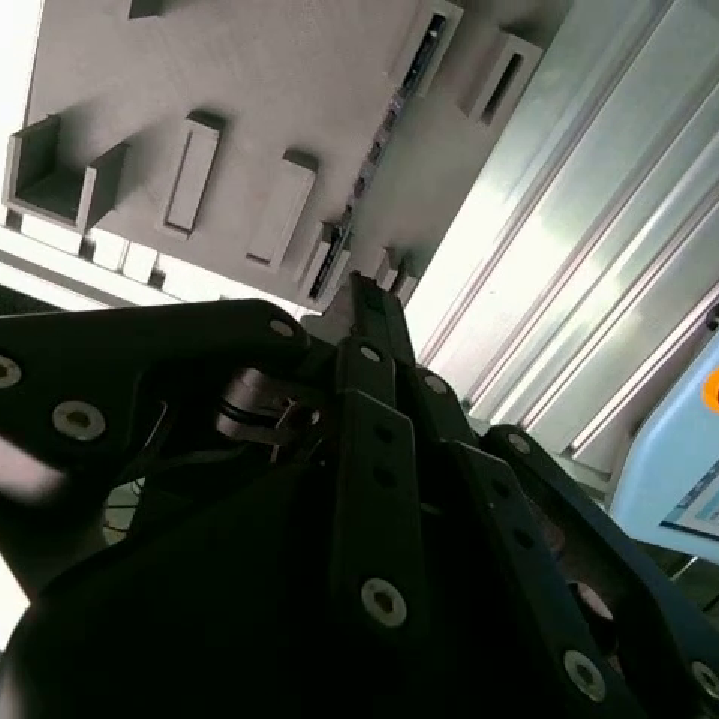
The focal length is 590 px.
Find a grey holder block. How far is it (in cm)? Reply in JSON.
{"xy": [292, 183], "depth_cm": 28.1}
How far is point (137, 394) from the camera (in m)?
0.083
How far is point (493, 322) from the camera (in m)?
0.333
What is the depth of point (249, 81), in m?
0.266
